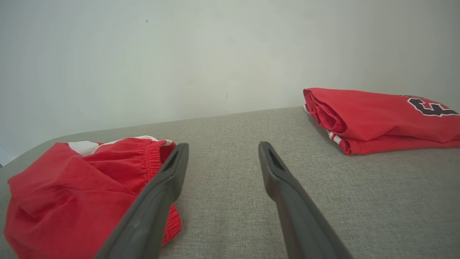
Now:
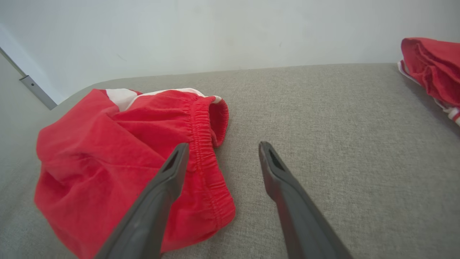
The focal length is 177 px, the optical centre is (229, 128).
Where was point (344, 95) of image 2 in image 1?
[267, 131]
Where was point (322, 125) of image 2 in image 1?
[251, 154]
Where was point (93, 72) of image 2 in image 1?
[48, 129]
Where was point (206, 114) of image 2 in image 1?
[157, 153]
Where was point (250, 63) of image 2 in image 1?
[204, 113]
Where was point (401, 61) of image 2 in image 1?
[305, 104]
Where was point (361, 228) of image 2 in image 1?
[273, 221]
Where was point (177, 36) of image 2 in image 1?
[138, 93]
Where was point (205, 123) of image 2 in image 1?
[156, 159]
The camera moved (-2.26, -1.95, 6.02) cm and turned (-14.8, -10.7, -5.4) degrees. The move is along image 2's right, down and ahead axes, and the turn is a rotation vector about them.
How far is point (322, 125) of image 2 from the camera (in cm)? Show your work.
Match in image 1: (251, 154)
Lens distortion: small
Without the rotation = (251, 154) rotated by (14.8, 10.7, 5.4) degrees = (285, 112)
Disparity in x = 285 − 322 = -37 px
Pixels from centre = 285 − 229 = 56 px
Depth = (focal length × move right − pixels from centre × move ahead) ÷ disparity = (177 × (-2.26) − 56 × 6.02) ÷ (-37) = (-400.02 − 337.12) ÷ (-37) = -737.14 ÷ (-37) = 19.9 cm
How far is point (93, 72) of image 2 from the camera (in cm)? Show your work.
Match in image 1: (48, 129)
Lens distortion: too large to triangulate
Depth ≈ 72.6 cm
